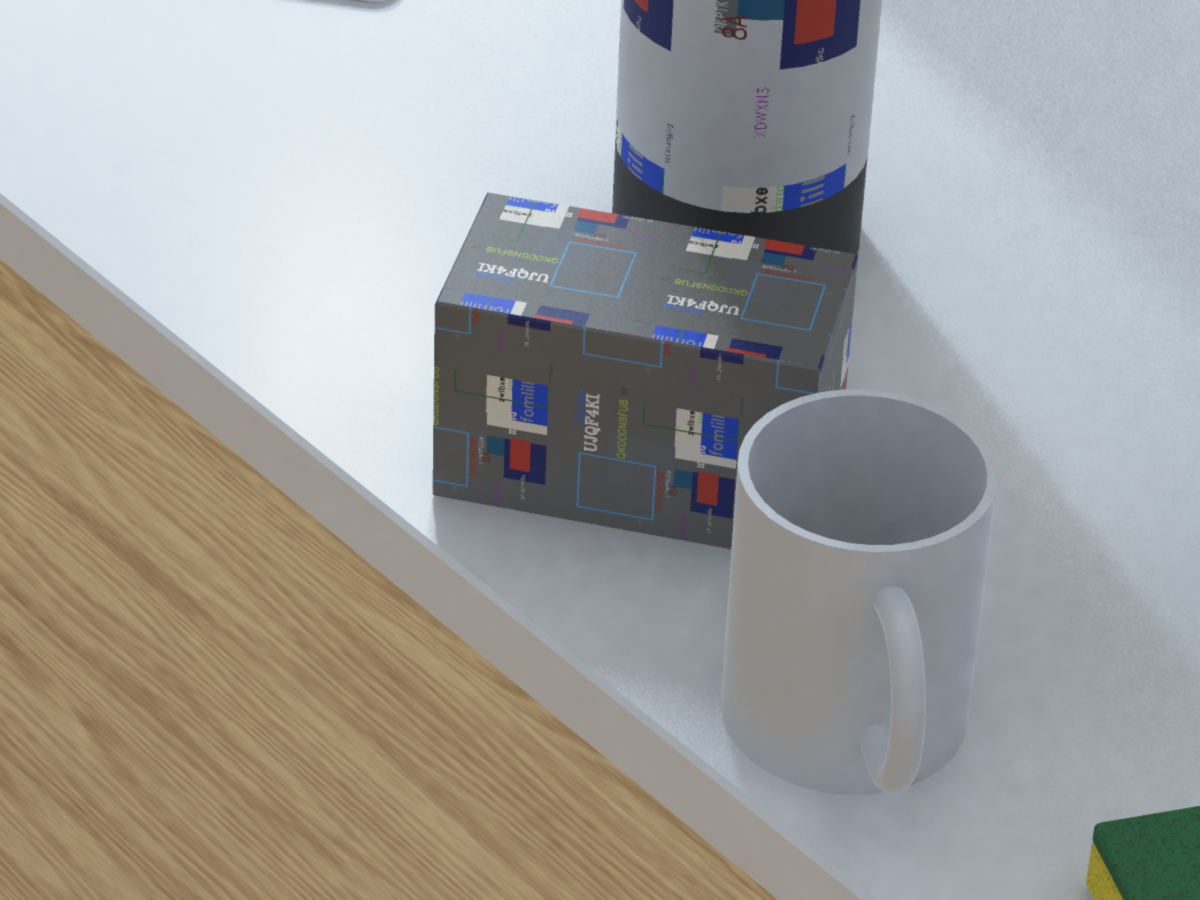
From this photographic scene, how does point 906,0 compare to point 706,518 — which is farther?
point 906,0

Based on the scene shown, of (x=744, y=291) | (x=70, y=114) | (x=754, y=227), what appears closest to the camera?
(x=744, y=291)

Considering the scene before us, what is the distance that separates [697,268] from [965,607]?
16.2cm

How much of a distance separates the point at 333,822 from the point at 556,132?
79.0cm

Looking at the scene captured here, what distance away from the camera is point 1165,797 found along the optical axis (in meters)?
1.202

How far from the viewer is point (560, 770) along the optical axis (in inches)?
87.36

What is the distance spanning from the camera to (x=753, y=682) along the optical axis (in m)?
1.191

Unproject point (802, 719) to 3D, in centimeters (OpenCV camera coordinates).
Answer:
(6.0, 7.9, 118.4)

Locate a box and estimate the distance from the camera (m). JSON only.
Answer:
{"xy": [623, 362], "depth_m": 1.250}

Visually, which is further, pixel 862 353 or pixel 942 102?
pixel 942 102

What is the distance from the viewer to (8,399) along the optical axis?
246.2cm

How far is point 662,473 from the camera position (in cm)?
127.3

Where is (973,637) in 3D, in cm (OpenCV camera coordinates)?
(11.0, 5.5, 118.9)

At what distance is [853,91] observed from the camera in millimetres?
1353

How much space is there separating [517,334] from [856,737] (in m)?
0.172

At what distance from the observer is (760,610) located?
1.173 m

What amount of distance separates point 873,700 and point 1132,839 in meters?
0.085

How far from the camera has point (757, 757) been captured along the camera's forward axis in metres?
1.205
